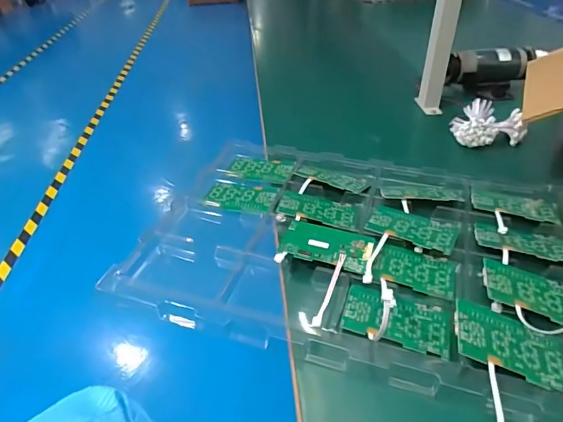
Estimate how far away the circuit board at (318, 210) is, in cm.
72.6
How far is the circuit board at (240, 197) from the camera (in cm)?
76.6
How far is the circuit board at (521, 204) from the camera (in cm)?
72.7
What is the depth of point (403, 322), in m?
0.538
